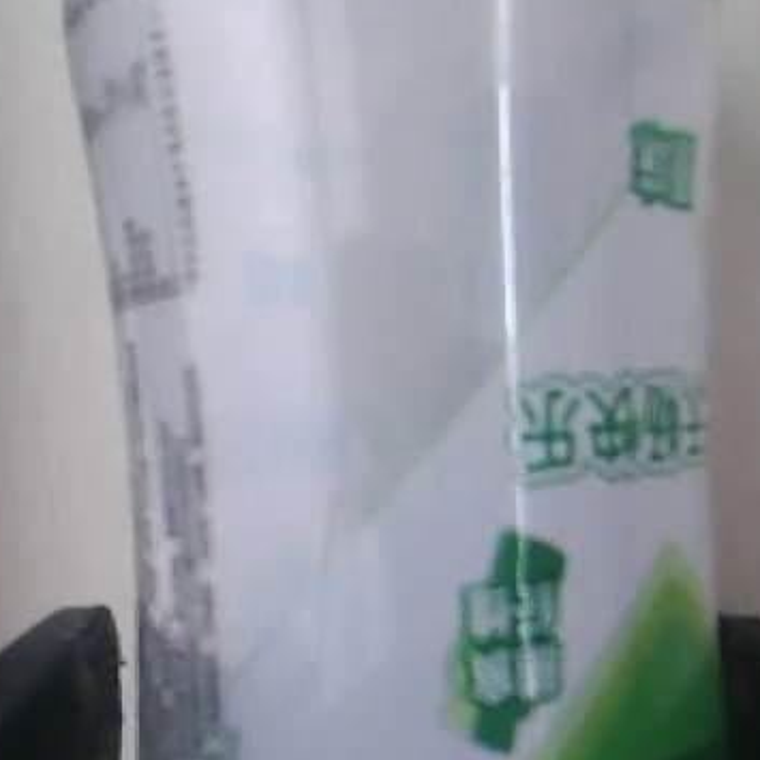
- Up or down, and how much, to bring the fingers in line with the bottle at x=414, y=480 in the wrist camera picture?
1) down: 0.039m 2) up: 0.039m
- 2
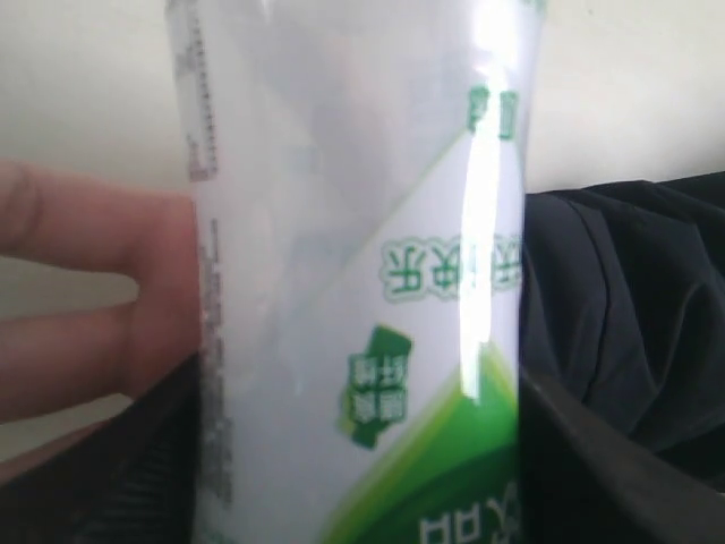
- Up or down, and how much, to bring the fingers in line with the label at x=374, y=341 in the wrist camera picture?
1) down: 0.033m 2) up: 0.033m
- 2
